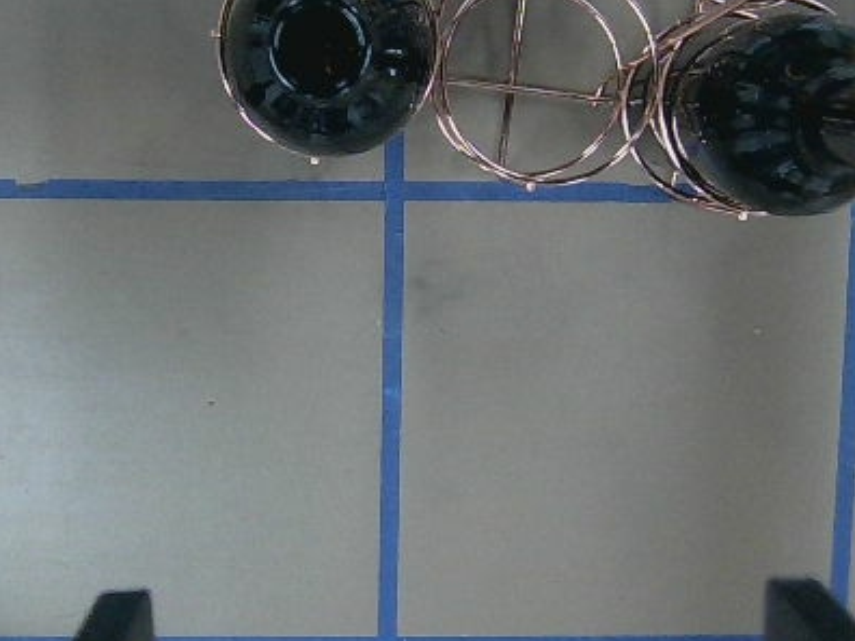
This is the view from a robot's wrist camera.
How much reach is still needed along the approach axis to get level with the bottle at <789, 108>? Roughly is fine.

About 7 inches

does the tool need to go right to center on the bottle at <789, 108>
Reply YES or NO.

YES

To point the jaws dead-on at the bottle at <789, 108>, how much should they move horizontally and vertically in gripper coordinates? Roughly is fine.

Right 5 inches, then up 3 inches

